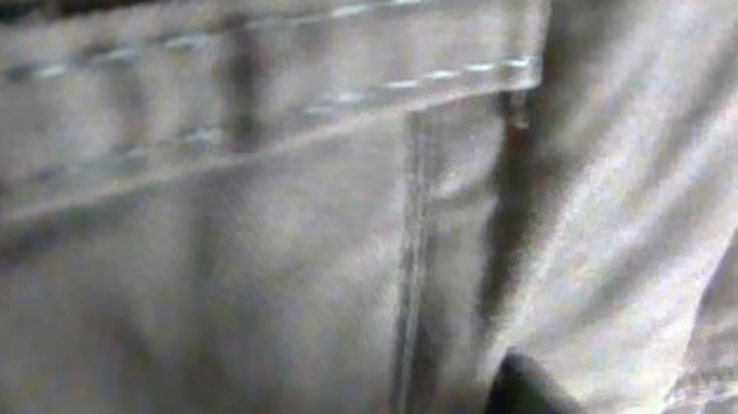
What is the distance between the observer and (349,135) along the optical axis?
0.320 ft

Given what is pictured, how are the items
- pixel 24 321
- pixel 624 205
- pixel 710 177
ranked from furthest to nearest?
pixel 710 177 > pixel 624 205 > pixel 24 321

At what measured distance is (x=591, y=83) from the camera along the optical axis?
12.7 cm

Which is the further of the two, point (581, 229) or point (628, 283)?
point (628, 283)

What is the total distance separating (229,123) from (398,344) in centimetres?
4.3

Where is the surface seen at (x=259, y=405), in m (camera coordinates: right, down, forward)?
(-0.013, 0.024, 0.096)

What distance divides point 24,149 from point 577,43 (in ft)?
0.29

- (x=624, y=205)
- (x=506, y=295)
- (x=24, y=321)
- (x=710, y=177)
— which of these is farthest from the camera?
(x=710, y=177)

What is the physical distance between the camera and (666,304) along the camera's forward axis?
0.17 metres

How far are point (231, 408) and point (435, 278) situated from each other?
1.39 inches

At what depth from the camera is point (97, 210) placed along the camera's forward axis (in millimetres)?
78

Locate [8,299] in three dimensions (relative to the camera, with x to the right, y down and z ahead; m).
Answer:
(-0.035, 0.009, 0.074)

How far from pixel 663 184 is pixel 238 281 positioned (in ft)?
0.33

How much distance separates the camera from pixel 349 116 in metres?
0.10

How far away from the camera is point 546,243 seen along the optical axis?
0.13m

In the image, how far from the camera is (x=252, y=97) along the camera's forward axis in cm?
8.7

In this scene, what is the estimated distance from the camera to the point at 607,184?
137 millimetres

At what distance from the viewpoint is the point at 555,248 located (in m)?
0.13

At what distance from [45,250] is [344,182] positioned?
3.8cm

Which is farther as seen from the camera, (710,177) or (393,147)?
(710,177)

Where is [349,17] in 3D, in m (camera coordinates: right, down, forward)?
(-0.002, -0.023, 0.092)

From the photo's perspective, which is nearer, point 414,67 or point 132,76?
point 132,76
